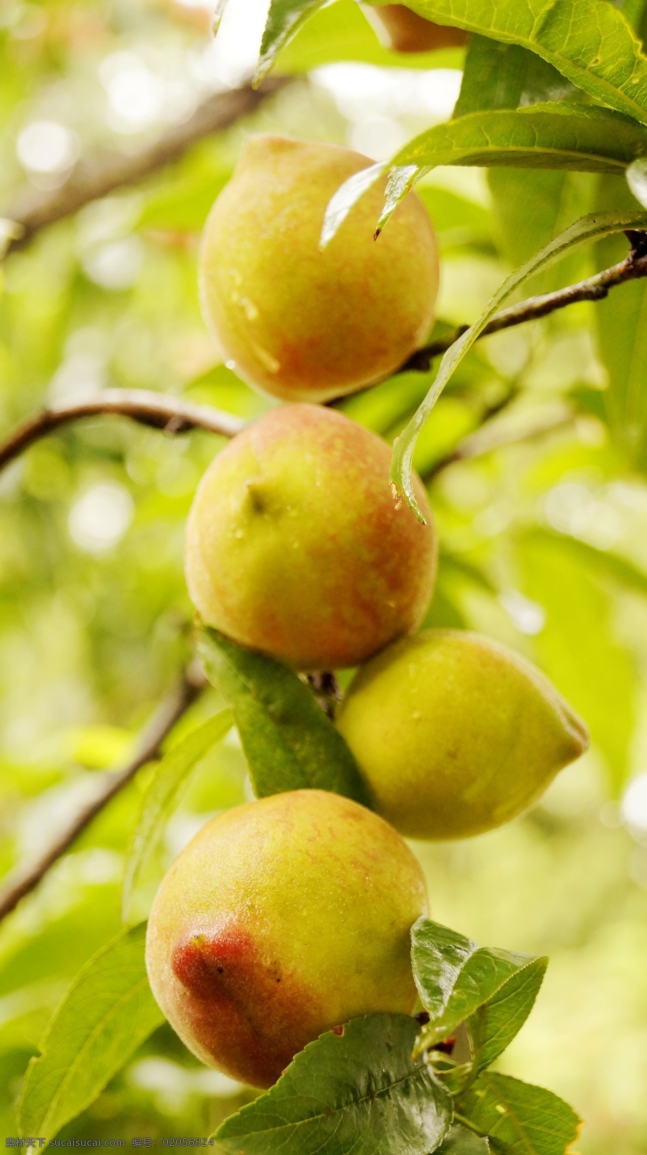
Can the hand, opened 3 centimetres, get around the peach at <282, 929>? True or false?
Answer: False
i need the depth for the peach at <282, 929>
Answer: About 28.6 centimetres
